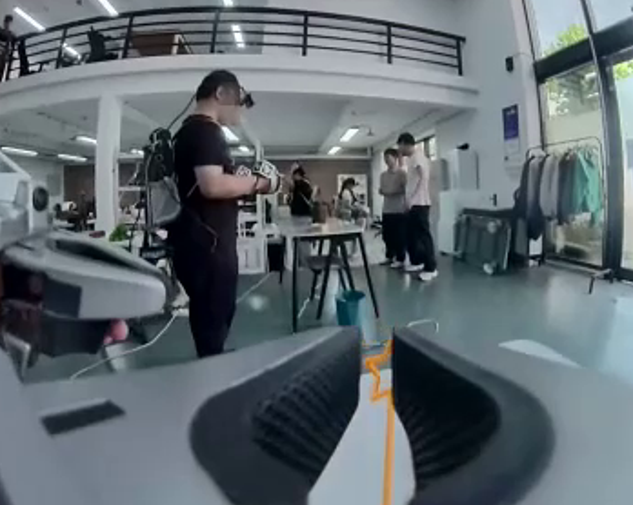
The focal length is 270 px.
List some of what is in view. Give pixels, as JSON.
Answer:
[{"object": "thin stick", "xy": [388, 460]}]

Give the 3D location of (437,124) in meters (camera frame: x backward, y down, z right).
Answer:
(-4.746, -2.546, 2.399)

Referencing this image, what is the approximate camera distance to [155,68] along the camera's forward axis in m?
2.99

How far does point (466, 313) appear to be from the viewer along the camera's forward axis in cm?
219.7

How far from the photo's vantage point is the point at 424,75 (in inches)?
129.26

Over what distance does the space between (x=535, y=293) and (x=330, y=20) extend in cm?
461.4

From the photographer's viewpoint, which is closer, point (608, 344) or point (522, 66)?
point (608, 344)

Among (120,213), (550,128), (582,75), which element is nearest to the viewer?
(582,75)

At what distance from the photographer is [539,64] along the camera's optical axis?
2.31 m

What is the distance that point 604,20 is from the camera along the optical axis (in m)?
1.25

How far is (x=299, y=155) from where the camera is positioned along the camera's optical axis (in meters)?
7.35

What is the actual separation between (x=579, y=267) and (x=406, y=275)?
7.391 feet

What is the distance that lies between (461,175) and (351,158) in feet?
13.73

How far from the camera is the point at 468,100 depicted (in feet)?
11.40

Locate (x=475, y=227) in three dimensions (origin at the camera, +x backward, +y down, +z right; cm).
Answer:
(-340.8, -27.4, 219.0)

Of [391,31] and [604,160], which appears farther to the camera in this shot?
[391,31]

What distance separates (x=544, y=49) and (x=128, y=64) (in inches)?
226.06

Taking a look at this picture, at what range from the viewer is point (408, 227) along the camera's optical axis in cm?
333.0
